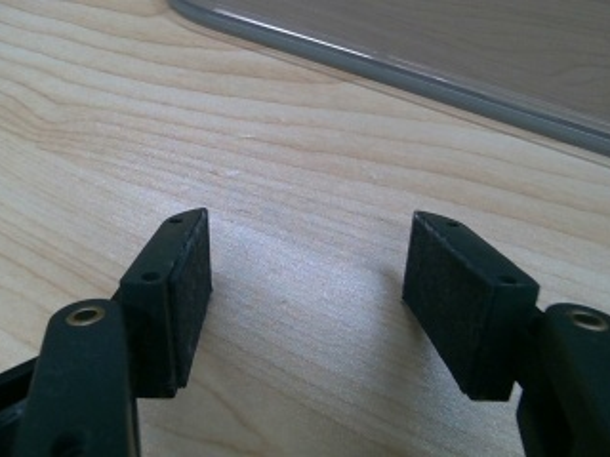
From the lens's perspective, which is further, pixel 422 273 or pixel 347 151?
pixel 347 151

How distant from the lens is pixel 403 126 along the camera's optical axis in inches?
5.46

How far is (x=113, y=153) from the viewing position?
0.12 m

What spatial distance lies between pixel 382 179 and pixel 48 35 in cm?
13.8

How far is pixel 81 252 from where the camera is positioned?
0.11 meters

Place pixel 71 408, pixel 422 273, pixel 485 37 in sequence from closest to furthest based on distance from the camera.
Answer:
pixel 71 408
pixel 422 273
pixel 485 37

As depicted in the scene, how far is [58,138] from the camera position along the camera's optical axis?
127mm

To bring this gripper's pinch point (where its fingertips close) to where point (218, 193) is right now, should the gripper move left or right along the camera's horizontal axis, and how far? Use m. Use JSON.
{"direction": "left", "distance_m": 0.026}

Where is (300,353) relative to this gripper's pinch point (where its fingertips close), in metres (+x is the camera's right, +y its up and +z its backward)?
(-0.002, -0.024, 0.013)

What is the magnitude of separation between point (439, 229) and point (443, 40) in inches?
4.22

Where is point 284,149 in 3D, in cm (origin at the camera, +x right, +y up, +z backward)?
(-0.7, 2.5, -13.1)

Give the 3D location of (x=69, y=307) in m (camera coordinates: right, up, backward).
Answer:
(-0.037, -0.013, -0.063)

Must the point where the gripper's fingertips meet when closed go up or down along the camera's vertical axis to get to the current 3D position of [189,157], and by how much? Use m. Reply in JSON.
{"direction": "up", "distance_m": 0.029}

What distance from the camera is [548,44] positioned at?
162 millimetres

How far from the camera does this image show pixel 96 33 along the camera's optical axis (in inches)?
6.05

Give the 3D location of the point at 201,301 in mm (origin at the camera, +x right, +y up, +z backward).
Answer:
(-22, -15, -84)

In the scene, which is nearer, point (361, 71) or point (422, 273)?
point (422, 273)

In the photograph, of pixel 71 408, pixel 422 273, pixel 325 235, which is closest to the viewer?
pixel 71 408

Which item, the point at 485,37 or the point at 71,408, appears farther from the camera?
the point at 485,37

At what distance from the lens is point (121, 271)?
4.19 inches

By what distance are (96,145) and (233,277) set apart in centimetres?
6.4

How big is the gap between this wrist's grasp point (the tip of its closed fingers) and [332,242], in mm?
8

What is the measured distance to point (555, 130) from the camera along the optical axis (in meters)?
0.14

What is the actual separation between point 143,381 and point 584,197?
131 mm

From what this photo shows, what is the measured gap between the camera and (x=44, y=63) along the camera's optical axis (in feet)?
0.47

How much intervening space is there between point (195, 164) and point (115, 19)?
82 mm

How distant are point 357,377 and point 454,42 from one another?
13.0 centimetres
